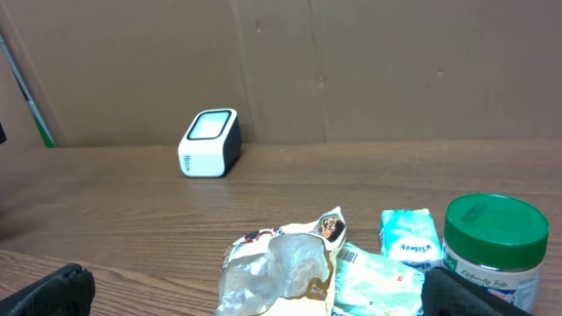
How far is the fingertip position from the jar? A rough figure will do.
about 0.23 metres

How far is the fingertip position from the teal packet seen at (379,284)? A rough figure will do.
about 0.23 metres

